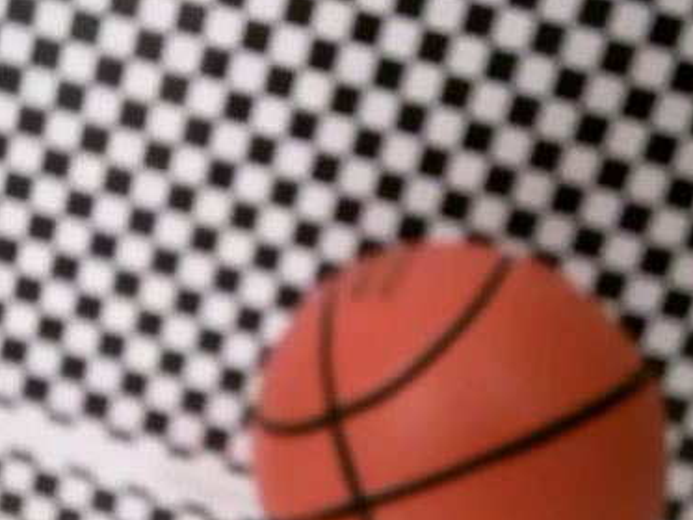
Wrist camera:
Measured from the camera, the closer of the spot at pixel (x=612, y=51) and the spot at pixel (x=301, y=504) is the spot at pixel (x=301, y=504).
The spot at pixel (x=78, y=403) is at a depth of 0.132 m.
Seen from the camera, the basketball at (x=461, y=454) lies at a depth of 0.075 m.
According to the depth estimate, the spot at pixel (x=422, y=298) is 0.086 m from the camera.
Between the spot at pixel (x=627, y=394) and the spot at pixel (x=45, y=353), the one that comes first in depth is the spot at pixel (x=627, y=394).
